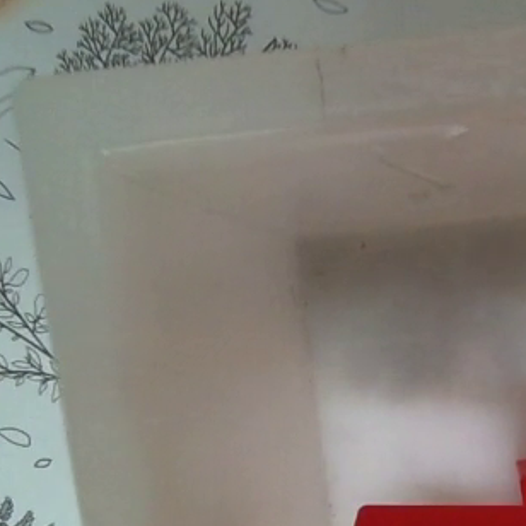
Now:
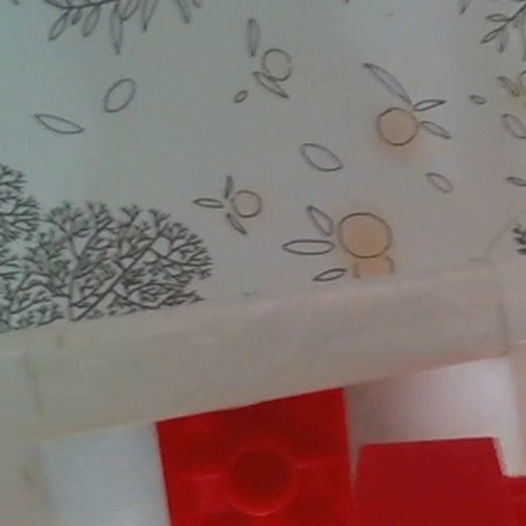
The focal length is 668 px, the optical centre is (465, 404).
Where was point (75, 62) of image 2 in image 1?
out of view
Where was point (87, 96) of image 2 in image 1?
out of view
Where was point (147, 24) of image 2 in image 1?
out of view
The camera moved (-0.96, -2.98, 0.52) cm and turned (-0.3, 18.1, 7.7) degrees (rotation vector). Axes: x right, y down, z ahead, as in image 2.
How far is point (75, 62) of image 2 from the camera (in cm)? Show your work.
Same point in image 1: out of view, so can't triangulate
Depth by eye ≈ 12.3 cm
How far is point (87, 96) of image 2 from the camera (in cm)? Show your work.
Same point in image 1: out of view, so can't triangulate
Depth by eye ≈ 12.5 cm
